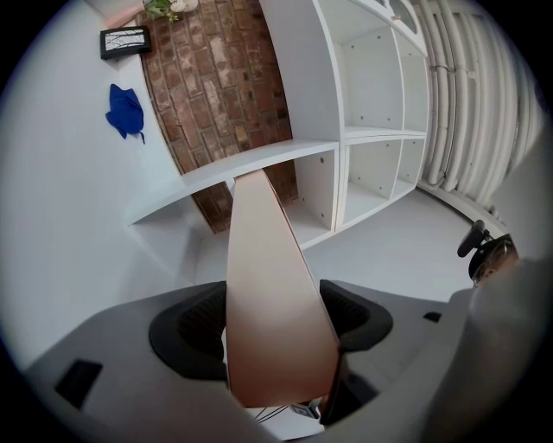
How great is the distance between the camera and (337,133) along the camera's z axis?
0.245m

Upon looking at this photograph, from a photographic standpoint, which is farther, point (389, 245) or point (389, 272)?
point (389, 245)

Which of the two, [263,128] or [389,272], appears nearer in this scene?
[263,128]

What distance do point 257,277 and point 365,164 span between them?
67.6 cm

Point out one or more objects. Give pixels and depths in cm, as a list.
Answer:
- box (268, 285): 9.0 cm

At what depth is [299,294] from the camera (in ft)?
0.267

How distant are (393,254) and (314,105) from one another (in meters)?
0.861

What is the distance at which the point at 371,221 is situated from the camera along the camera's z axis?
0.837m

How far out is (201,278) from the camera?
0.363m

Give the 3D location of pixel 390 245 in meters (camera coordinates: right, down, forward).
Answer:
(0.724, 0.158, 0.665)

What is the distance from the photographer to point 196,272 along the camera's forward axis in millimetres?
379

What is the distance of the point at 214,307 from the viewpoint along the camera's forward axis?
0.074 meters

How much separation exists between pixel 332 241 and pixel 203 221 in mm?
728

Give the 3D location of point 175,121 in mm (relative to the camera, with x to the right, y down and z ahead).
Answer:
(-350, -346, 322)

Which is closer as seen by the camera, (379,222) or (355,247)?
(355,247)

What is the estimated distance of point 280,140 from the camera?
0.495m

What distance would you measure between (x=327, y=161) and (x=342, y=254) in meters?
0.594

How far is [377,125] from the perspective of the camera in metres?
0.366
